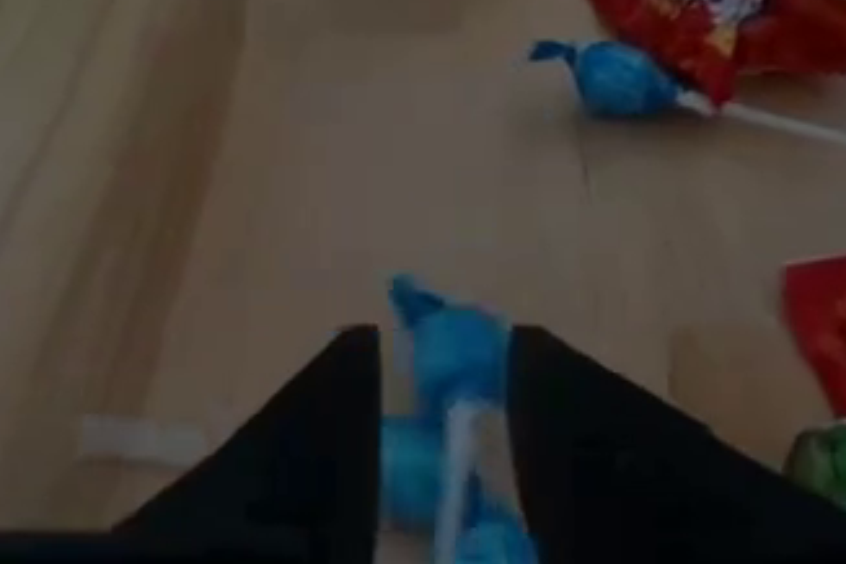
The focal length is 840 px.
How far must you still advance to be level with the red packet located at (736, 6)?
a: 14 cm b: 8 cm
a
How far must you still advance to be level with the blue lollipop located at (456, 335)?
a: 8 cm b: 2 cm c: 4 cm
c
what's the side-to-side gap from the fingers to the red packet located at (736, 6)
a: right by 9 cm b: left by 9 cm
a
